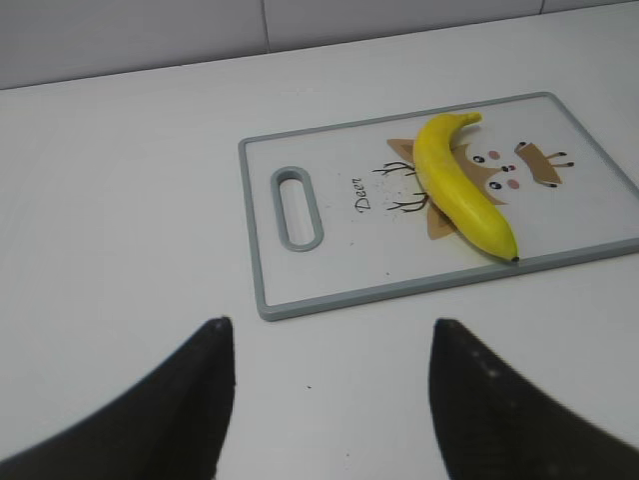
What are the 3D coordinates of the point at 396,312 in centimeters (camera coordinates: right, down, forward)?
(6.0, 7.1, 39.8)

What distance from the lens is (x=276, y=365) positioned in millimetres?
372

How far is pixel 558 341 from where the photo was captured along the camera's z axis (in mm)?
375

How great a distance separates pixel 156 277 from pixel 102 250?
66mm

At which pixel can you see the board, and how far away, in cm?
(329, 271), 41.9 cm

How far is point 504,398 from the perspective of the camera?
0.272 ft

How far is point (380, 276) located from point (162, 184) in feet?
0.821

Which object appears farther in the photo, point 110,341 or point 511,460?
point 110,341

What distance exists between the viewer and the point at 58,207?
493mm

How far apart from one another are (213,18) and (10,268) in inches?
15.20

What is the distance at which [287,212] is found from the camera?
1.542 feet

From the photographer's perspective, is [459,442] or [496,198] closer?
[459,442]

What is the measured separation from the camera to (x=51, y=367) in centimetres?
37.8

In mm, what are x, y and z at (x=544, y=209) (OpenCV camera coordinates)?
(205, -15, 455)

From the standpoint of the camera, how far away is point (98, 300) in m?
0.417

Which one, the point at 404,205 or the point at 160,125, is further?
the point at 160,125

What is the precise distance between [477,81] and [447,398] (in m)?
0.570

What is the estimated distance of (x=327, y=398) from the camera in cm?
35.3
